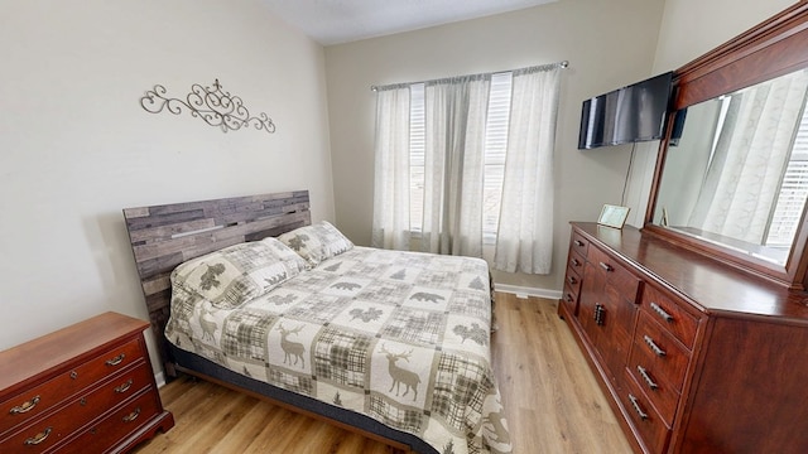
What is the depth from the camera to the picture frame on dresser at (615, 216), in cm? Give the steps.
Edges: (600, 212), (627, 219)
Physical span across the line of sight ≈ 22.5 cm
Apparent span = √((627 - 600)² + (219 - 212)²) = 28 px
Focal length ≈ 270 px
Distance from the camera = focal length × physical span / apparent span = 270 × 22.5 / 28 = 217.0 cm
